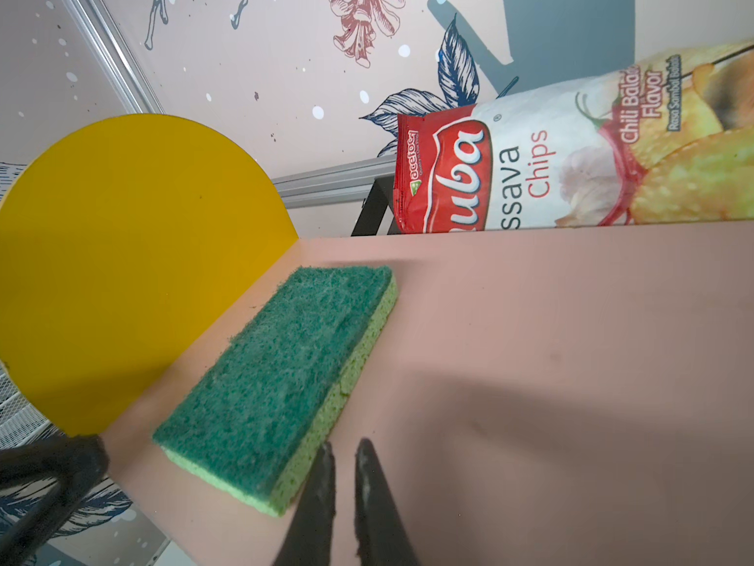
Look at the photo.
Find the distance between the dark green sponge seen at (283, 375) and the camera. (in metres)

About 0.140 m

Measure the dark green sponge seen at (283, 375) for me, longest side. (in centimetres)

About 11.2 cm

